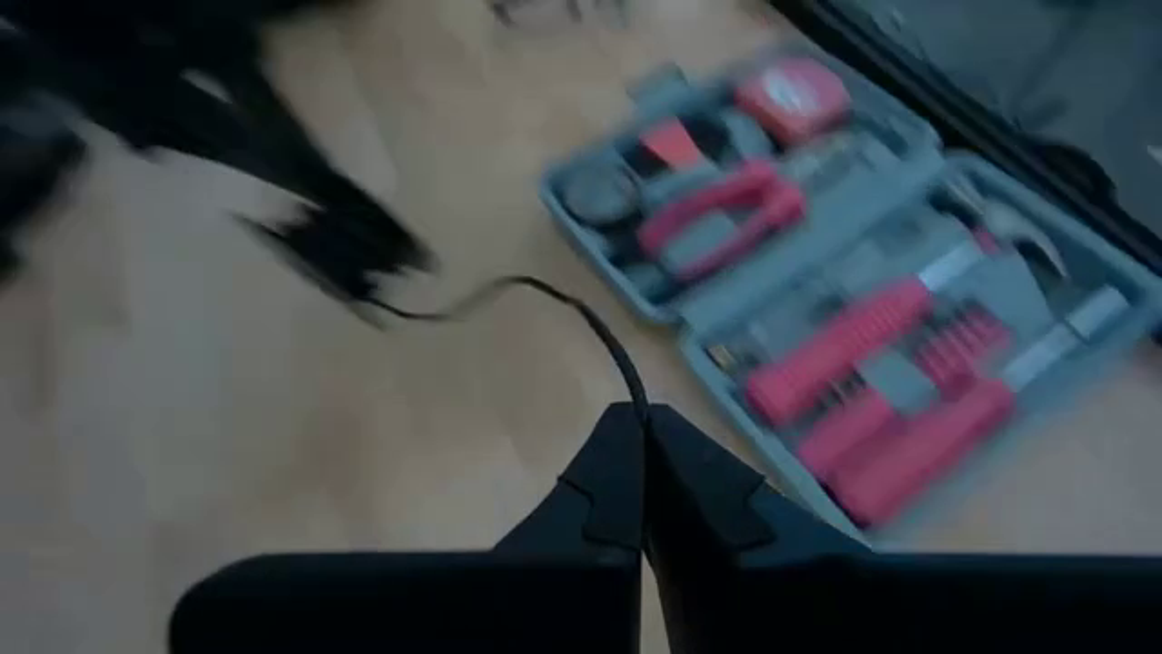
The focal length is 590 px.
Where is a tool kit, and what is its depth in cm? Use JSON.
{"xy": [894, 302], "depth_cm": 28.1}
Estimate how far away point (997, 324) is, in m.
0.274
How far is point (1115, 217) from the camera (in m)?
0.306
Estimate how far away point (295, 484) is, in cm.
28.2
